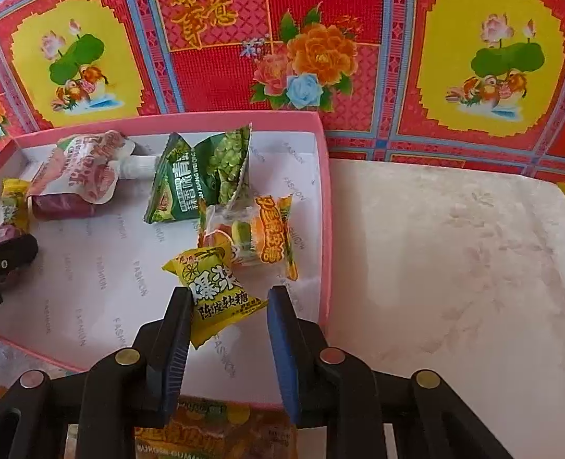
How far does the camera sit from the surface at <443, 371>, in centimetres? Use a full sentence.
The range from the camera to the surface at <443, 371> is 12.7 cm.
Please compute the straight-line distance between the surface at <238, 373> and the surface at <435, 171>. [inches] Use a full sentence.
The surface at <238, 373> and the surface at <435, 171> sit about 7.2 in from each other.
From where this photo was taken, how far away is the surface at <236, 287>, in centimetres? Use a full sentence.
Relative to the camera, the surface at <236, 287> sits at a depth of 12.5 cm.
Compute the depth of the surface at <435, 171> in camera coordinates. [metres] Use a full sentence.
Relative to the camera, the surface at <435, 171> sits at a depth of 0.209 m.
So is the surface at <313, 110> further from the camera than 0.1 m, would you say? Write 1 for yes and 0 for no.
1
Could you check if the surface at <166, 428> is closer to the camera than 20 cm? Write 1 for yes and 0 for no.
1
